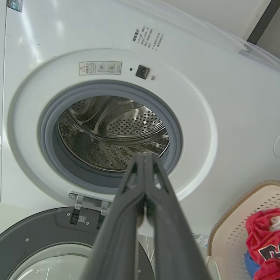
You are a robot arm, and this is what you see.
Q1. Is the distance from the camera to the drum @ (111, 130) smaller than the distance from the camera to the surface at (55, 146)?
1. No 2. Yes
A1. 1.

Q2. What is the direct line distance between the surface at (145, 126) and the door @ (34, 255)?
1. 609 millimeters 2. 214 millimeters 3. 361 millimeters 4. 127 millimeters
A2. 1.

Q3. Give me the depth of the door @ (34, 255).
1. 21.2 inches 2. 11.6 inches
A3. 1.

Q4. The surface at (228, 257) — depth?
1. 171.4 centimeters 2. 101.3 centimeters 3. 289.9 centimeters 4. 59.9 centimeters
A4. 4.

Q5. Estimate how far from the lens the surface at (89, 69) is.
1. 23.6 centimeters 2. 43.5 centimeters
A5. 2.

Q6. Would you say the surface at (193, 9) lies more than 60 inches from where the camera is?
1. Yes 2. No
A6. 2.

